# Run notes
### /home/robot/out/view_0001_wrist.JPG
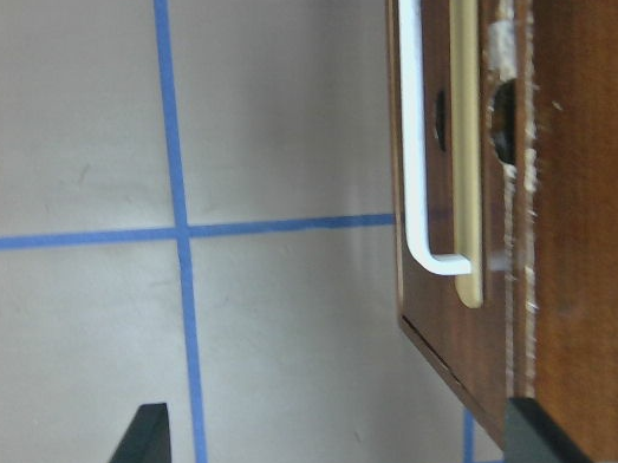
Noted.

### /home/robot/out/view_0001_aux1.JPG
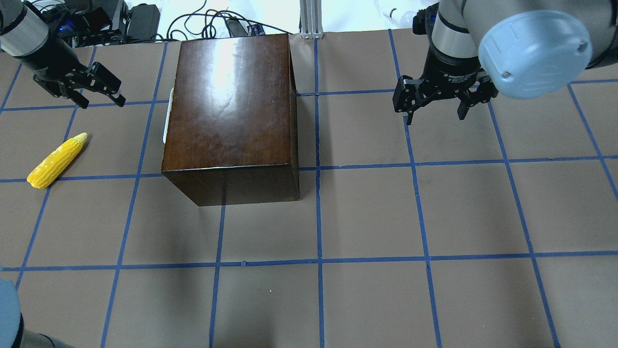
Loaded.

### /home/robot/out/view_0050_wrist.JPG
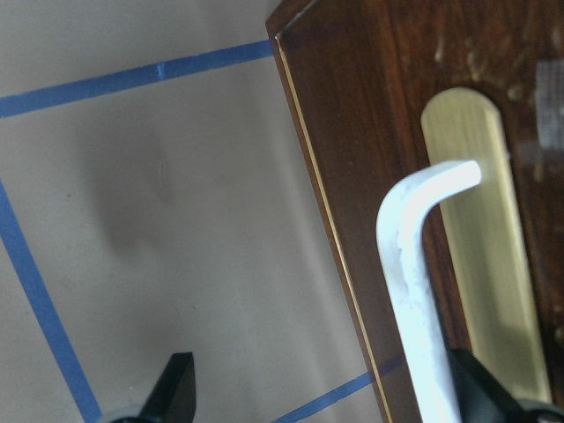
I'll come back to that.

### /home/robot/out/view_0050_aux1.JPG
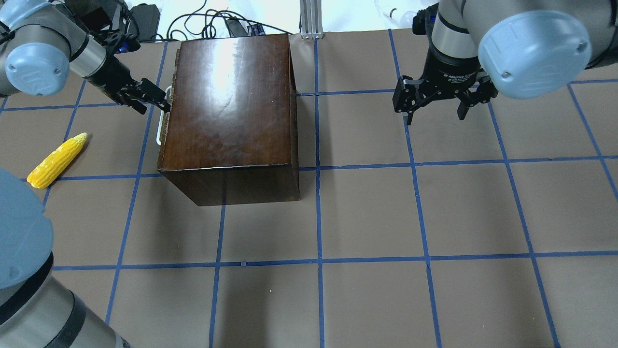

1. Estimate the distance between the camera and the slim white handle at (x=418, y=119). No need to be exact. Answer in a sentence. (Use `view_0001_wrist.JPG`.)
Along the camera's viewing axis, the slim white handle at (x=418, y=119) is 29cm out.
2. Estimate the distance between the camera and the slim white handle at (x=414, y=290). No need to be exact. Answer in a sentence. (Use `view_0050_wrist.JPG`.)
Relative to the camera, the slim white handle at (x=414, y=290) sits at a depth of 12cm.
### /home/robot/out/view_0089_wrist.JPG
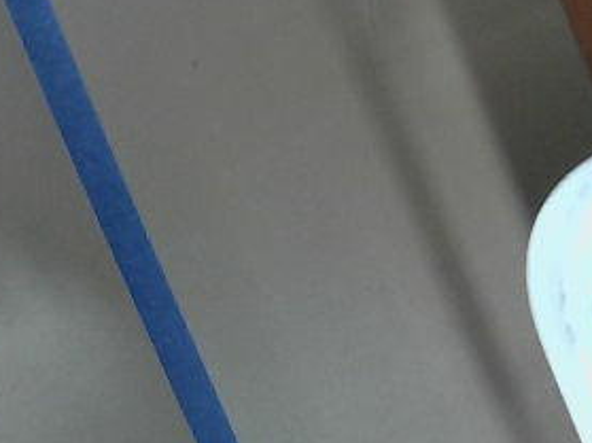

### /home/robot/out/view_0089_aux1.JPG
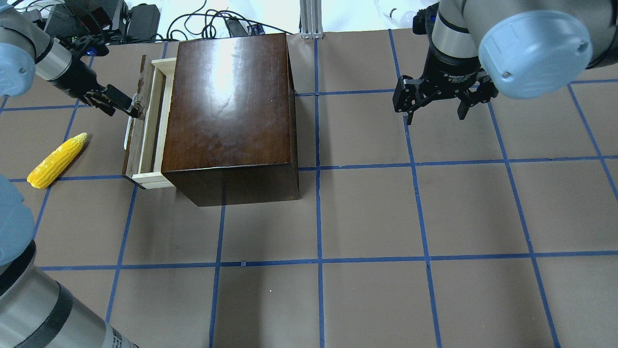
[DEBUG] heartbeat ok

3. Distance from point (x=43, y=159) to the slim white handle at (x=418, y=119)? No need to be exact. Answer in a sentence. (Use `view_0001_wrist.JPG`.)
The slim white handle at (x=418, y=119) and point (x=43, y=159) are 25cm apart.
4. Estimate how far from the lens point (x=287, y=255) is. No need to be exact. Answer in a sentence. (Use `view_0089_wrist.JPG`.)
Point (x=287, y=255) lies at roughly 27cm from the camera.
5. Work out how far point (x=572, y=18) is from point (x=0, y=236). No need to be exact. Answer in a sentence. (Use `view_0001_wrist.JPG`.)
The 3D distance between point (x=572, y=18) and point (x=0, y=236) comes to 37cm.
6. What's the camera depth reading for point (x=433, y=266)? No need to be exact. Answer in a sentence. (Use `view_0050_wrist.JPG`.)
From where the picture was taken, point (x=433, y=266) is about 16cm away.
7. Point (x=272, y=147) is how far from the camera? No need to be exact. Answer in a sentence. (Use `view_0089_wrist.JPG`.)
Point (x=272, y=147) is at a depth of 26cm.
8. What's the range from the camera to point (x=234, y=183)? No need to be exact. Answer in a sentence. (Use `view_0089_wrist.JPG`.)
Along the camera's viewing axis, point (x=234, y=183) is 26cm out.
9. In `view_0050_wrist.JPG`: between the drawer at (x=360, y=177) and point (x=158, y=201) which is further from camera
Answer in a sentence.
Of the drawer at (x=360, y=177) and point (x=158, y=201), the one with the larger depth is point (x=158, y=201).
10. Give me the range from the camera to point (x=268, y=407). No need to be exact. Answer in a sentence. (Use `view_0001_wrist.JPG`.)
Point (x=268, y=407) sits 42cm from the camera.
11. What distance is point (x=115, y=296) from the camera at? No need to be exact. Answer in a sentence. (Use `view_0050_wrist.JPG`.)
Relative to the camera, point (x=115, y=296) sits at a depth of 24cm.
